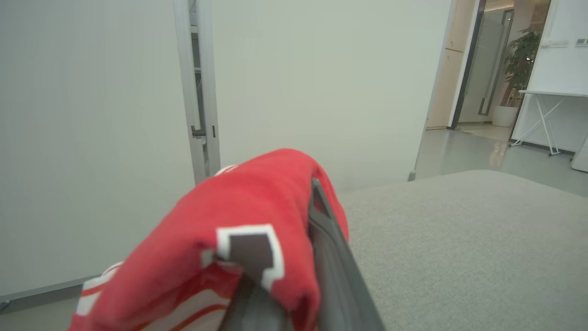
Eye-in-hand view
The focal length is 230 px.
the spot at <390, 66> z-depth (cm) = 85.5
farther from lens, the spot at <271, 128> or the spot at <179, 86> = spot at <271, 128>
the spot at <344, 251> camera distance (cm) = 6.7
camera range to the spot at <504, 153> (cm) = 243.5
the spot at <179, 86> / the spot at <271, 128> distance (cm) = 28.7
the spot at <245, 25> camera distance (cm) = 60.3
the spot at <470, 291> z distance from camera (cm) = 29.6
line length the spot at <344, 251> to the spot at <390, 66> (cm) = 95.3
